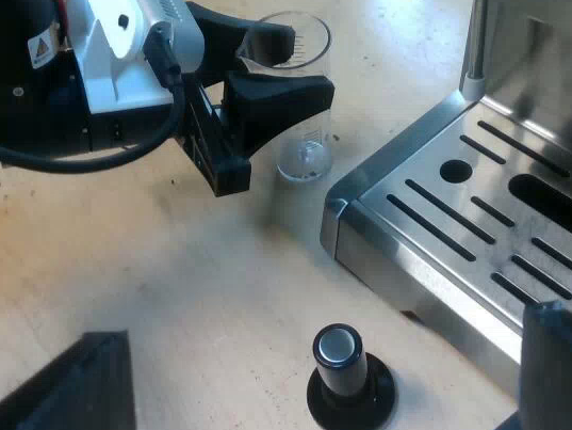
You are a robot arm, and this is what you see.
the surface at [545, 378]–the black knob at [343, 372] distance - 224 millimetres.
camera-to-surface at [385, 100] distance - 511 millimetres.
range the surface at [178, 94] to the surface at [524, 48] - 190 millimetres.
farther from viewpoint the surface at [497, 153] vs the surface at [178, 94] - The surface at [497, 153].
